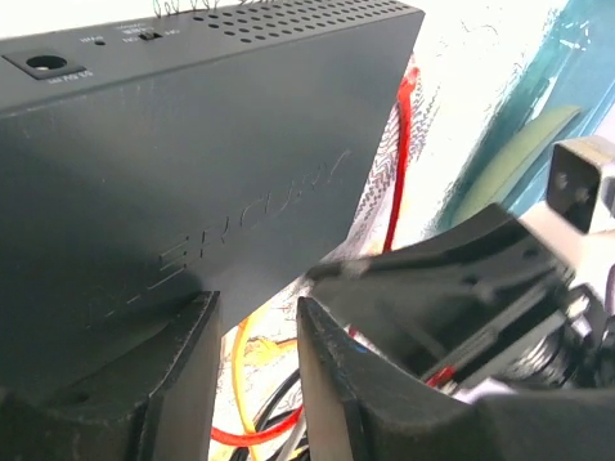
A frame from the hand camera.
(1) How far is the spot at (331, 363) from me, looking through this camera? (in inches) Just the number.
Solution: 3.6
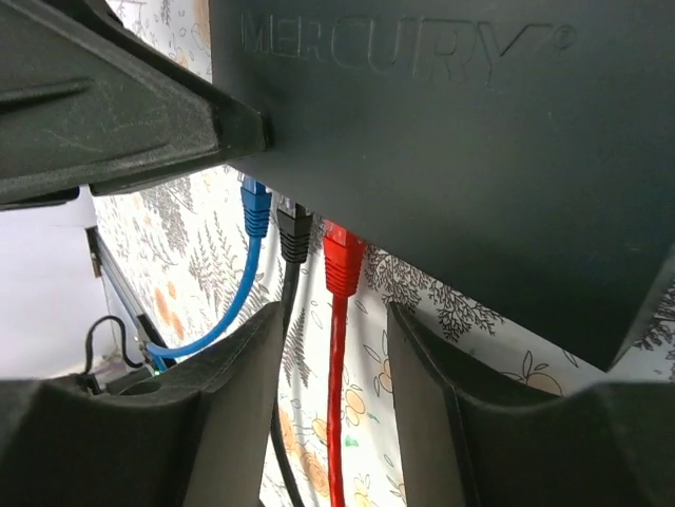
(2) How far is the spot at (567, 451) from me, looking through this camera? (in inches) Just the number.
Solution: 1.5
